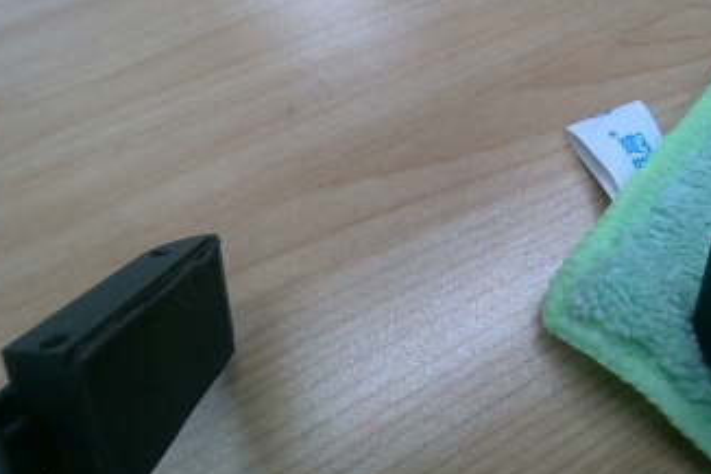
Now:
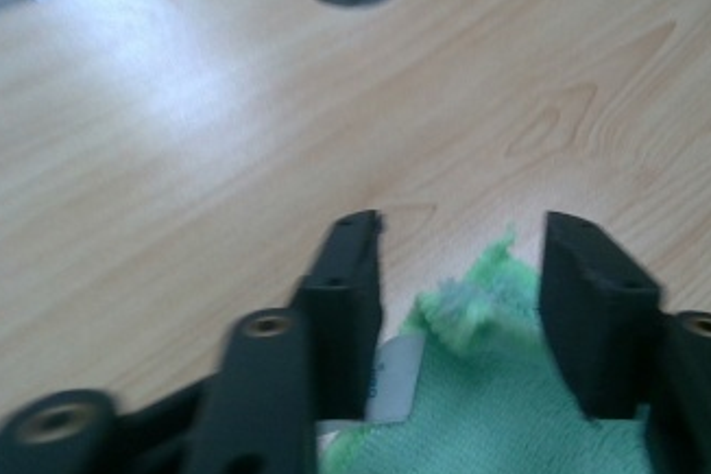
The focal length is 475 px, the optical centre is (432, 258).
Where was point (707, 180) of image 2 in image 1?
out of view
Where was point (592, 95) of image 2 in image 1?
out of view
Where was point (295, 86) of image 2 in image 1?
out of view
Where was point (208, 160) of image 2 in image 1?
out of view
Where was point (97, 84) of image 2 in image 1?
out of view
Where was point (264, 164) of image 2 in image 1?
out of view
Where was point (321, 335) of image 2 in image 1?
on the gripper
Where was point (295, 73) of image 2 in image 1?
out of view
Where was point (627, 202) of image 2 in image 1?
out of view
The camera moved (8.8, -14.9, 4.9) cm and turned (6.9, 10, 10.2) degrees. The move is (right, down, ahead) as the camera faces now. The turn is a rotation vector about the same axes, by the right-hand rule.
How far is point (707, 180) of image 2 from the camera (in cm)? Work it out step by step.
Match in image 1: out of view, so can't triangulate
Estimated depth: about 18.4 cm
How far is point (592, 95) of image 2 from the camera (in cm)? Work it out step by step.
Match in image 1: out of view, so can't triangulate
Estimated depth: about 20.6 cm
